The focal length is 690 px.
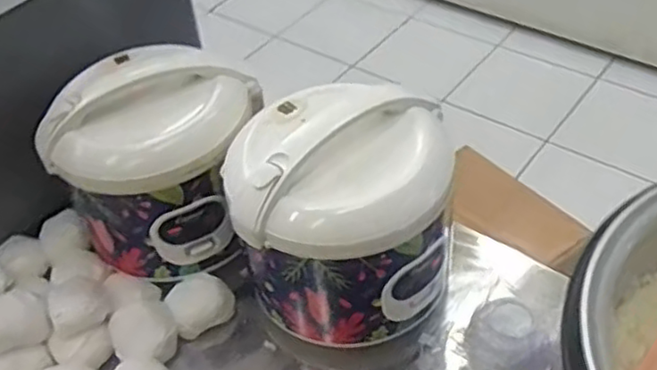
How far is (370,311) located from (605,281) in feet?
1.041

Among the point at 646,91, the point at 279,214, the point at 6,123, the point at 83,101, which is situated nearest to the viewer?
the point at 279,214

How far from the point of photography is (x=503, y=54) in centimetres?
258.0

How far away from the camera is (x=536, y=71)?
2507 millimetres

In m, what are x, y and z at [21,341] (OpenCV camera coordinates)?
(-0.356, 0.182, 0.803)

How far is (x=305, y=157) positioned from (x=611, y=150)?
1.749 m

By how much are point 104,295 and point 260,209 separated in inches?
10.67

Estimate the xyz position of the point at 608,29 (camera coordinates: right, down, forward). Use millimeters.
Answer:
(985, -548, 2434)

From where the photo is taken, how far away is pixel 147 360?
2.629ft

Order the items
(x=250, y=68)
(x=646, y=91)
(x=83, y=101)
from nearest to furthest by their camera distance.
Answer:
(x=83, y=101) → (x=646, y=91) → (x=250, y=68)

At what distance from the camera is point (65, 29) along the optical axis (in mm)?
897

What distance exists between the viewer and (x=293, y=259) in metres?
0.707

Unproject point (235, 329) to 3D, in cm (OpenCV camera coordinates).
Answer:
(-12.0, 18.6, 89.0)

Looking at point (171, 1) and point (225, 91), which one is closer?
point (225, 91)

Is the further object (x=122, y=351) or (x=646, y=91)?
(x=646, y=91)

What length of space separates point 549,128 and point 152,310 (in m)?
1.794

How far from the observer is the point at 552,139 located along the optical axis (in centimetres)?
223.7

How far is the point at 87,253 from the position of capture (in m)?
0.902

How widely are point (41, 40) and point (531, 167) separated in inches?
65.46

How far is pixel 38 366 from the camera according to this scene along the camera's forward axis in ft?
2.622

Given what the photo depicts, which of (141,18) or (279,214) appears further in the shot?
(141,18)

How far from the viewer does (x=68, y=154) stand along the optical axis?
2.590 ft

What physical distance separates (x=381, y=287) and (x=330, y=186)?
0.122 metres
